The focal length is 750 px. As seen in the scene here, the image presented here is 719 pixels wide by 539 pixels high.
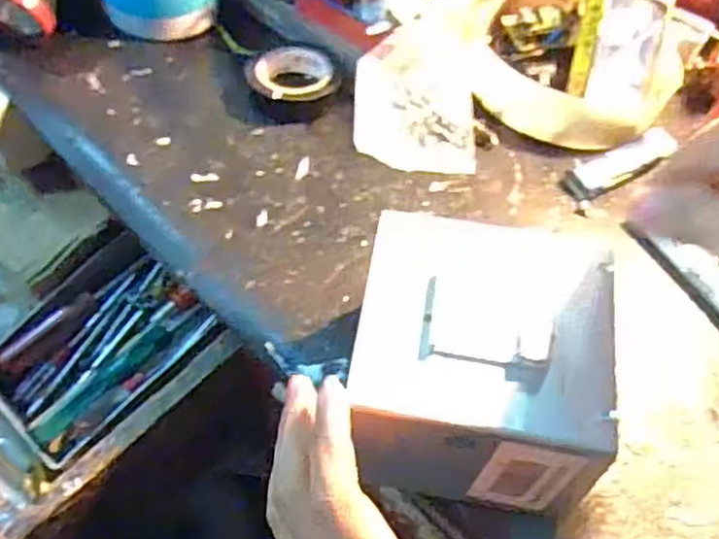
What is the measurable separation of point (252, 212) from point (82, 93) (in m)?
0.158

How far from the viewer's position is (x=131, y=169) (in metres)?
0.480

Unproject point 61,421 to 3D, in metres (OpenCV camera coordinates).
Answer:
(-0.194, 0.100, 0.466)

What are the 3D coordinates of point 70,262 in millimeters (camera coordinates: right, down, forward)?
(-209, -3, 529)

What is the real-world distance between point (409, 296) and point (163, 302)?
0.892 ft

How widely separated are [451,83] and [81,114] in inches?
9.71

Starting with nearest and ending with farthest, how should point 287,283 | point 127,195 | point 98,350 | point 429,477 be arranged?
1. point 429,477
2. point 287,283
3. point 127,195
4. point 98,350

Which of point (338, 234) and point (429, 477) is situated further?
point (338, 234)

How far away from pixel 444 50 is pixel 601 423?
0.296m

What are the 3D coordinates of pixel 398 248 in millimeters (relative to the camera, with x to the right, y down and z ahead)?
(17, -8, 344)

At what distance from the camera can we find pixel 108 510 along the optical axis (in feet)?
2.799

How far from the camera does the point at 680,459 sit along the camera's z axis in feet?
1.240

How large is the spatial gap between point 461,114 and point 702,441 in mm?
246

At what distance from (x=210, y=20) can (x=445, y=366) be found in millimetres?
361

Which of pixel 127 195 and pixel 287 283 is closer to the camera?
pixel 287 283

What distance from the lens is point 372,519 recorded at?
0.817 ft

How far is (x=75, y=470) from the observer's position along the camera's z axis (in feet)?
1.464

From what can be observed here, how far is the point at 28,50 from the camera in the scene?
0.526 meters

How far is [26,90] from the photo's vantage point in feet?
1.665

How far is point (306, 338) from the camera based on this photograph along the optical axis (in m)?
0.408

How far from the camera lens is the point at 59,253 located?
0.526m

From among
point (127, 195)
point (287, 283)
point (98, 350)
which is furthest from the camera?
point (98, 350)
